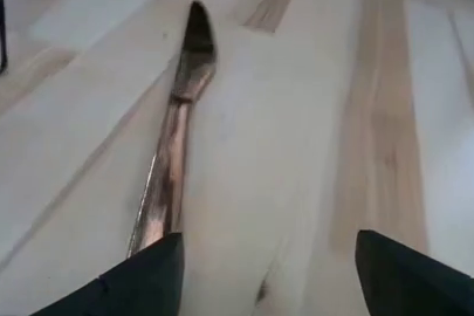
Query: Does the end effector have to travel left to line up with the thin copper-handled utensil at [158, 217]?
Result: yes
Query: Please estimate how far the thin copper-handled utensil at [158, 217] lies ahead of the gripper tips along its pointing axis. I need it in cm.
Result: 2.5 cm
